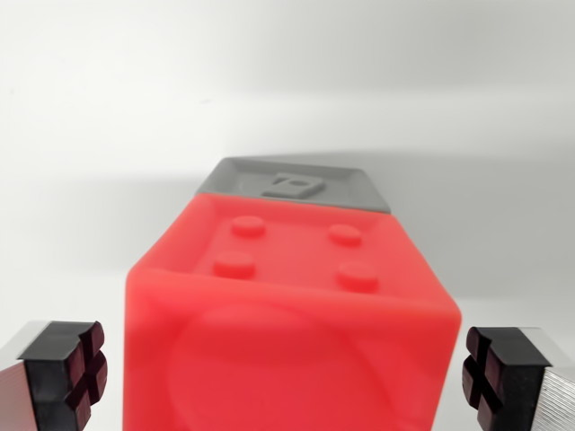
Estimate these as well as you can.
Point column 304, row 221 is 0.06 m above the work surface.
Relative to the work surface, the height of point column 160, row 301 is 0.11 m.
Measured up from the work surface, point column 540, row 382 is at 0.09 m.
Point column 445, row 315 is 0.10 m above the work surface.
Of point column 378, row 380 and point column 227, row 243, point column 227, row 243 is lower.
